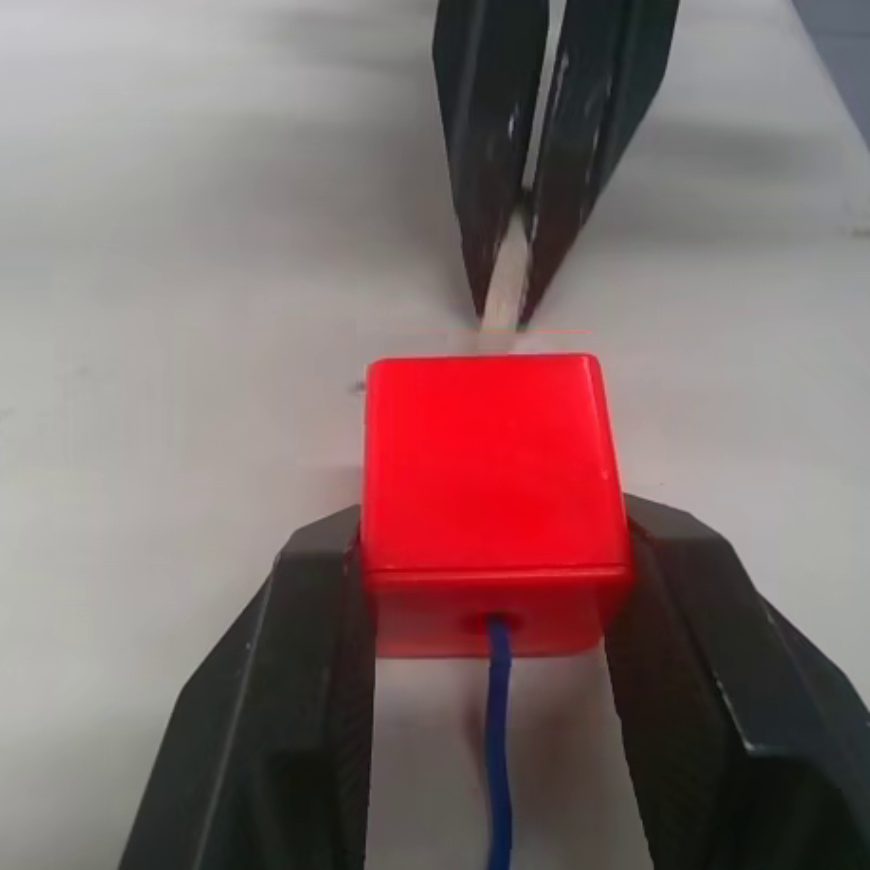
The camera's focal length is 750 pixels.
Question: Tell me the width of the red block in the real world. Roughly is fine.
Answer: The breadth of the red block is about 3 centimeters.

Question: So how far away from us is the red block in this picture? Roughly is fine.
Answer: The red block is at a depth of 8 centimeters.

